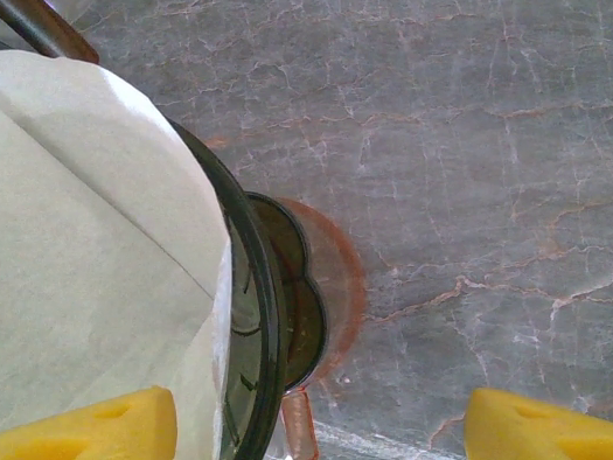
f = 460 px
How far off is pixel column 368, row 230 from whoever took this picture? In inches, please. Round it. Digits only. 10
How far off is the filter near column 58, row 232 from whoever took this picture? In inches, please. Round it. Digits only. 5
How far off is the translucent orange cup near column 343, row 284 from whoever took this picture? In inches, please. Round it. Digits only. 10
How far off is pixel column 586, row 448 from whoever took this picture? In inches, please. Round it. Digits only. 3
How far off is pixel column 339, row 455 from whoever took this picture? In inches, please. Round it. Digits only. 10
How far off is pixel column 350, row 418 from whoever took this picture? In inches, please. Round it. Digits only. 10
